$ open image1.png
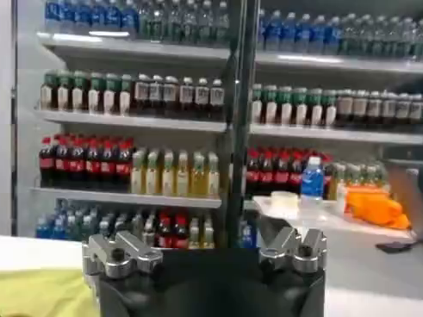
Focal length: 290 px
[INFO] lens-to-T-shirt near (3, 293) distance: 0.36 m.
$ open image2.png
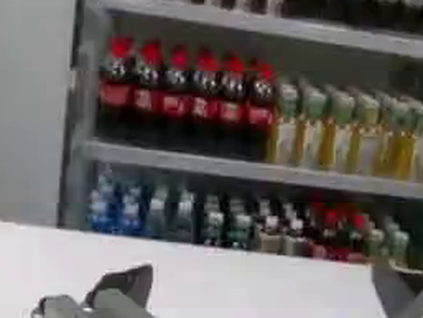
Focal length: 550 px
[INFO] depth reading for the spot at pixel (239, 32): 1.60 m.
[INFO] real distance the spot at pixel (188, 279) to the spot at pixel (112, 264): 0.08 m.
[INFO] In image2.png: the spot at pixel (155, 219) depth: 1.36 m.
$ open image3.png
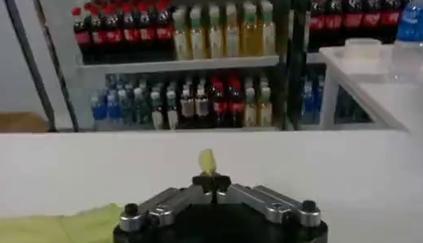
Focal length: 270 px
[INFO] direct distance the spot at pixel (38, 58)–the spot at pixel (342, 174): 2.03 m.
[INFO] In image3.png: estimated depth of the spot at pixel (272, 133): 0.47 m.
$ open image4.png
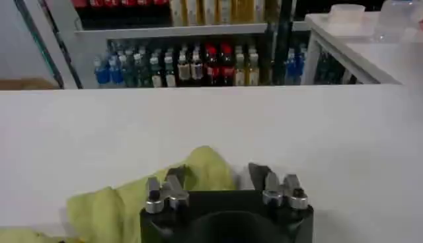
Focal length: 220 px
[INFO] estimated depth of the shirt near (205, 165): 0.23 m.
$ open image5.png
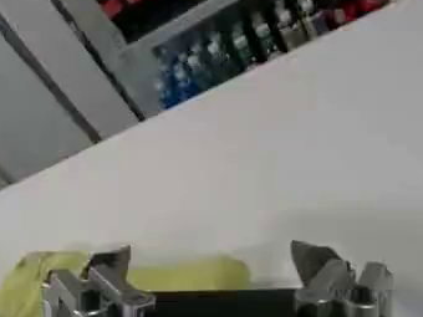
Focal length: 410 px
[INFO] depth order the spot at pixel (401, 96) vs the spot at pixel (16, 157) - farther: The spot at pixel (16, 157).
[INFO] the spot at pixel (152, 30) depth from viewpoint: 1.22 m.
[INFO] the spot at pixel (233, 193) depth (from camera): 0.36 m.
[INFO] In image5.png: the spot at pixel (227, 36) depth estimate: 1.35 m.
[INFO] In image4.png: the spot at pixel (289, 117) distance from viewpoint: 0.30 m.
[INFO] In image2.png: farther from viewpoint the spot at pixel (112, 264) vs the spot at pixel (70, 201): The spot at pixel (70, 201).
